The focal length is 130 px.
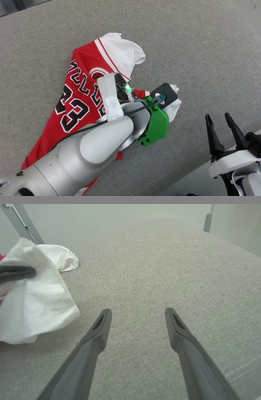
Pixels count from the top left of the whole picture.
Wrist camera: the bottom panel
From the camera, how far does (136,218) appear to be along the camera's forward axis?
27.73 inches

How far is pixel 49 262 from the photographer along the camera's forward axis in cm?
13.3

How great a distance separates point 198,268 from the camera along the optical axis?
0.735ft

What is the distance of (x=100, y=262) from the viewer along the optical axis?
0.269 meters

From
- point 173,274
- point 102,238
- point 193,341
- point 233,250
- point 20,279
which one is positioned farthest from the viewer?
point 102,238

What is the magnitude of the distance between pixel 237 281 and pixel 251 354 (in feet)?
0.363

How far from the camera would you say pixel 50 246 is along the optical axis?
26.4cm

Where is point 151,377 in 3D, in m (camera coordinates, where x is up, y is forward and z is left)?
(-0.078, 0.137, -0.022)

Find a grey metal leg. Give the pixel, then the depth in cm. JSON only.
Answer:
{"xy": [20, 224], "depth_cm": 56.8}

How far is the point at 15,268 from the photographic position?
120mm

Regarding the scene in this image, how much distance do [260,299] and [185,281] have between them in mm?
103

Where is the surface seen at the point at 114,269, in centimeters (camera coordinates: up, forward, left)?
(5.8, 24.4, 2.8)

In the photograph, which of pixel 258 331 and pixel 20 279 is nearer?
pixel 20 279

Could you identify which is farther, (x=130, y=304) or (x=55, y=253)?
(x=55, y=253)

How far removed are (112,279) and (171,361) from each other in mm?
152

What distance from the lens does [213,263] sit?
0.230 m

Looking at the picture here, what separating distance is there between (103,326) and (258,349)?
0.174 metres

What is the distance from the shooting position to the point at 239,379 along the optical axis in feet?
0.434
